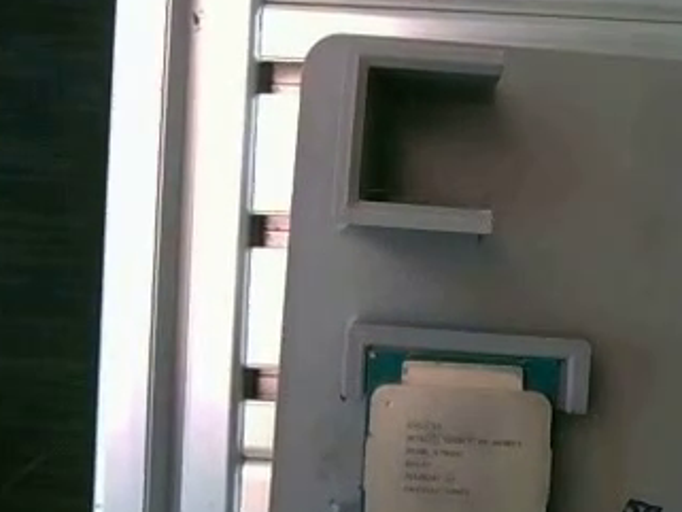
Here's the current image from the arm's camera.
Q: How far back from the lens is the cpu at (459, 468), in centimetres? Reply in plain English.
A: From where the picture was taken, the cpu at (459, 468) is about 19.8 cm away.
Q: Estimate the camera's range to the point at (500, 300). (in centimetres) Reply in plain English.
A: The point at (500, 300) appears at a camera distance of 21.0 cm.
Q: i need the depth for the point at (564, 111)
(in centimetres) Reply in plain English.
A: Along the camera's viewing axis, the point at (564, 111) is 20.6 cm out.
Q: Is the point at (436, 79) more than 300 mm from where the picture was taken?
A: no
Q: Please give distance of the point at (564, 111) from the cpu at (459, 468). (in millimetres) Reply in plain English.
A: Straight-line distance, the point at (564, 111) to the cpu at (459, 468): 91 mm.
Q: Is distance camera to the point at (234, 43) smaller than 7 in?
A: no
